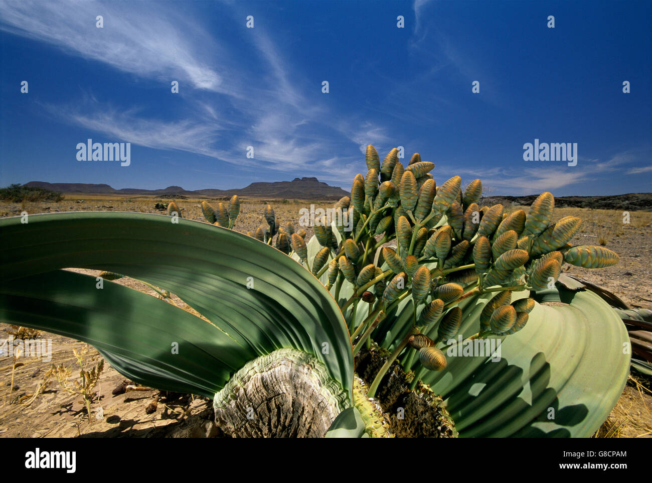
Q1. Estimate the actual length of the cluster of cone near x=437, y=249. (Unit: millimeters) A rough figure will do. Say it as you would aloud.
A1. Five hundred eight millimetres

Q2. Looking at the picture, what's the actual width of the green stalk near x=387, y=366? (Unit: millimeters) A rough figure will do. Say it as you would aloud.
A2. Eight millimetres

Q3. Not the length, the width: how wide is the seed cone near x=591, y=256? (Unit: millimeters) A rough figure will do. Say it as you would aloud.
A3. Twenty-two millimetres

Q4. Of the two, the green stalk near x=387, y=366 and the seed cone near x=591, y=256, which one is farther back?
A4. The green stalk

